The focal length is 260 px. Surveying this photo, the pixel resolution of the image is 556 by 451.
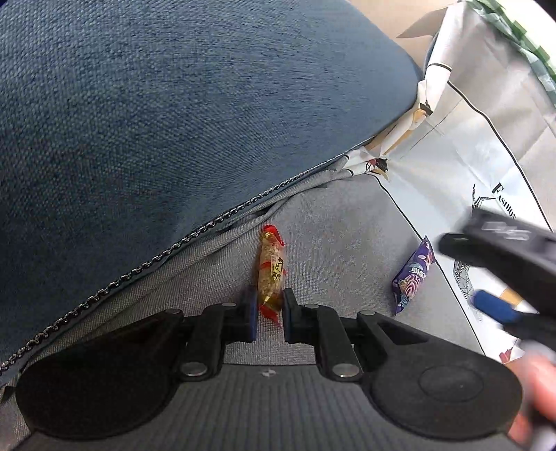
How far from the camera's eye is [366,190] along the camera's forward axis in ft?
0.999

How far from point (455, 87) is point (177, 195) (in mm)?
489

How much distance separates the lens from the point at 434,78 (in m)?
0.273

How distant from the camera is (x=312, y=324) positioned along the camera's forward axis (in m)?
0.094

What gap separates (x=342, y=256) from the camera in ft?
0.749

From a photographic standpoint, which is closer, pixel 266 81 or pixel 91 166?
pixel 91 166

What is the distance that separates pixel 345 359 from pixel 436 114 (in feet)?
1.517

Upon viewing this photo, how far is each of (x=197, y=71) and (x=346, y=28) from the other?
108mm

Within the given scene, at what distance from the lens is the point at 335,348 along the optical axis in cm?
6.9

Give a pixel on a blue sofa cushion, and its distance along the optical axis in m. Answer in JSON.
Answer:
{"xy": [173, 121], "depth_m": 0.057}

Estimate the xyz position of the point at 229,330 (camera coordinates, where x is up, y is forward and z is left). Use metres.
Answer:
(-0.037, 0.090, 0.015)

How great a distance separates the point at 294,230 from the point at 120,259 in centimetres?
15.2

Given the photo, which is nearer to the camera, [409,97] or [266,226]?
[266,226]

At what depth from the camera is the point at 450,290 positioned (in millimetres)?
301

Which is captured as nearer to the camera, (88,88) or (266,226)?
(88,88)

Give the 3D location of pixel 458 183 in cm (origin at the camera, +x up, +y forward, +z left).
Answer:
(8.6, 35.6, -32.6)

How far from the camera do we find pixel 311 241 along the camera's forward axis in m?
0.219

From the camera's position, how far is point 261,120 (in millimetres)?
84
